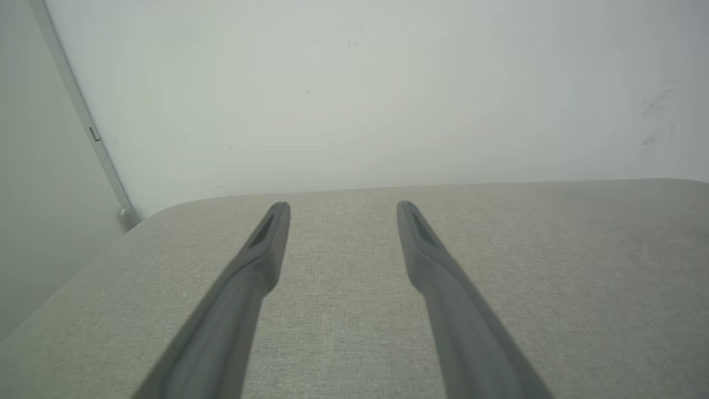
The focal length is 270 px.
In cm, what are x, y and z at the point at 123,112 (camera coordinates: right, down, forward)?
(-58.6, -19.5, 66.4)

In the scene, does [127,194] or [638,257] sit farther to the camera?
[127,194]

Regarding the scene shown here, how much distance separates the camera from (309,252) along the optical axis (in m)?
0.34

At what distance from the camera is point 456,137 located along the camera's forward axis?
0.67m

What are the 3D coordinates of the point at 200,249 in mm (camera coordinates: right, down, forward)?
(-208, 82, 362)

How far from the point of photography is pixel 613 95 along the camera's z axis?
0.61 metres

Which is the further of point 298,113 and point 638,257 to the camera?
point 298,113

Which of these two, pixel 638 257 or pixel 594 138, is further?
pixel 594 138

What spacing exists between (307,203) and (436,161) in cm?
38.1

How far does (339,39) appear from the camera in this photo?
0.58 m

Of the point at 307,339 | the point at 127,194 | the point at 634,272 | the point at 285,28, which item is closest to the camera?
the point at 307,339

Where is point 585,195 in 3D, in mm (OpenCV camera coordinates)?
(375, 10, 430)

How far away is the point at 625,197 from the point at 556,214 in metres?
0.15

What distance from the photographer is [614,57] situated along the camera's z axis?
0.58 metres

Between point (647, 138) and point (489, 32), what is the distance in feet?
1.67

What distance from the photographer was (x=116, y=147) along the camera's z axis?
70.8 cm

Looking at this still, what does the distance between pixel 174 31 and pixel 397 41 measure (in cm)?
49.2

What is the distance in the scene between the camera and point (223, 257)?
0.34m

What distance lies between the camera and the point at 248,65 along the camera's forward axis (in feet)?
2.00

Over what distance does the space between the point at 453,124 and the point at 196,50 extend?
2.028ft

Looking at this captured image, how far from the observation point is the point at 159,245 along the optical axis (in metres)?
0.38

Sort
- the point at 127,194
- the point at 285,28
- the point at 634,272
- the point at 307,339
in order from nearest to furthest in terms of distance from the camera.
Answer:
the point at 307,339 < the point at 634,272 < the point at 285,28 < the point at 127,194

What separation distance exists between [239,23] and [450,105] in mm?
504
